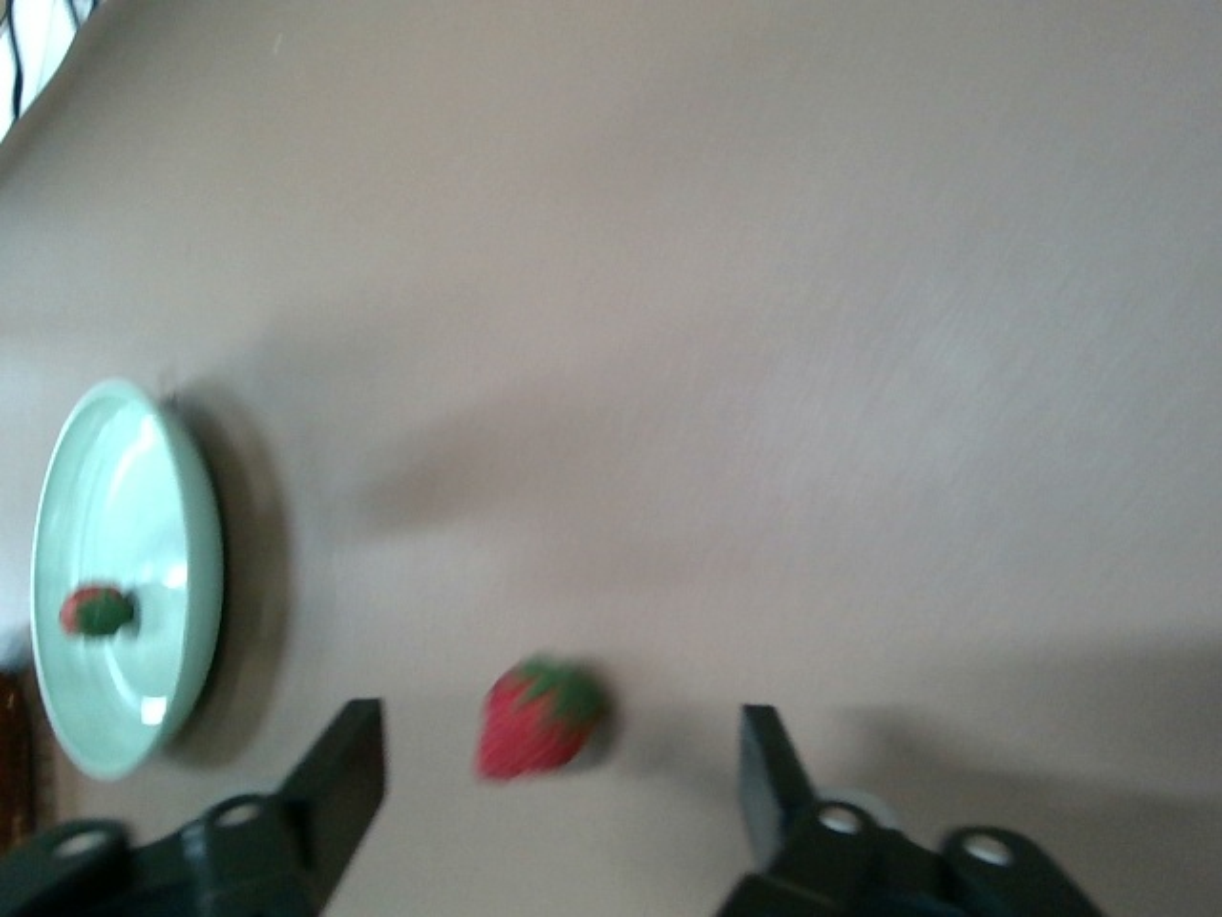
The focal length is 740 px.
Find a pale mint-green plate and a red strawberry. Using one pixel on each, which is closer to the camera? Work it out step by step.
Pale mint-green plate: at (128, 520), depth ≈ 40.9 cm
Red strawberry: at (545, 705), depth ≈ 21.4 cm
Compare the depths: 21.4 < 40.9
Answer: red strawberry
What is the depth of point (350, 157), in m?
0.315
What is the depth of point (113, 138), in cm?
46.4
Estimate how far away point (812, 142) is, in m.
0.194
